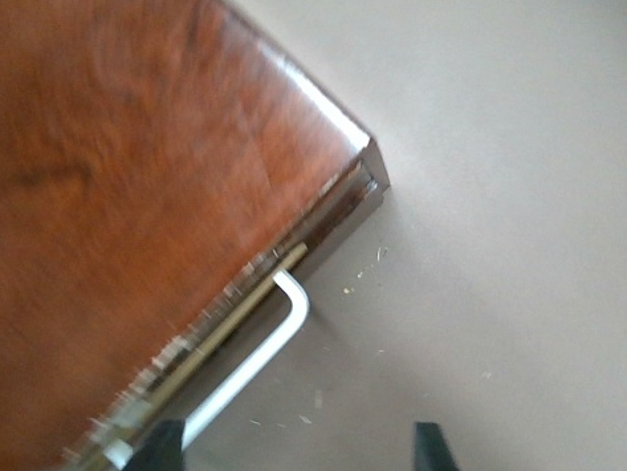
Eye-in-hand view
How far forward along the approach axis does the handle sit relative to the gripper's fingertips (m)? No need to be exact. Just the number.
0.18
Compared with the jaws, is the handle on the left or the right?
left
